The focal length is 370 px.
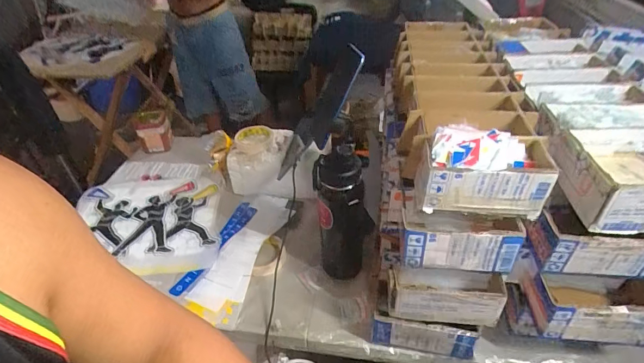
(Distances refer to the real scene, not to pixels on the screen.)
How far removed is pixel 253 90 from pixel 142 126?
0.96 m

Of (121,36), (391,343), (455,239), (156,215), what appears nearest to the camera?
(455,239)

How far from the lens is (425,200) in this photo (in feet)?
1.62

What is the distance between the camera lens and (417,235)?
489mm

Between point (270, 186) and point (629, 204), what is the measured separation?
67.4 cm

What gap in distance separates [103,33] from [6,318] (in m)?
2.23

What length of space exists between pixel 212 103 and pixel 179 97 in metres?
0.65

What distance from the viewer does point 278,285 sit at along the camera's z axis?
70.9 centimetres

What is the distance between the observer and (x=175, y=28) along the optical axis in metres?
2.00

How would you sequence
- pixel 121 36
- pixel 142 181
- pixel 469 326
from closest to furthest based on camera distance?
pixel 469 326 → pixel 142 181 → pixel 121 36

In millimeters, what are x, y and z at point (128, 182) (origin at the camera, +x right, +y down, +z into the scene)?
(-529, 4, 1018)

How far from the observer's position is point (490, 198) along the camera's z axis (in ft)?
1.56

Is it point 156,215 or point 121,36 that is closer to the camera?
point 156,215

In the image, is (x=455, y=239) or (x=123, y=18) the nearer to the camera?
(x=455, y=239)

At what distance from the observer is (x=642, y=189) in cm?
42.9

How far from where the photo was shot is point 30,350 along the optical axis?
19.7cm

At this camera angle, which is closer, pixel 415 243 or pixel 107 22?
pixel 415 243

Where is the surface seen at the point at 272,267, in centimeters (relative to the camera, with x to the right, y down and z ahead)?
(-9.9, 17.0, 74.1)

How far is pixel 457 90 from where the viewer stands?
2.215ft

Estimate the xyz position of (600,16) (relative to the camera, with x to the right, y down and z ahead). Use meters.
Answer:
(0.608, -0.361, 0.816)

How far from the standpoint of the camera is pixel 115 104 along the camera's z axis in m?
1.94

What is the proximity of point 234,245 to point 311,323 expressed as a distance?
256mm

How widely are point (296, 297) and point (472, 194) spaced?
0.38 meters
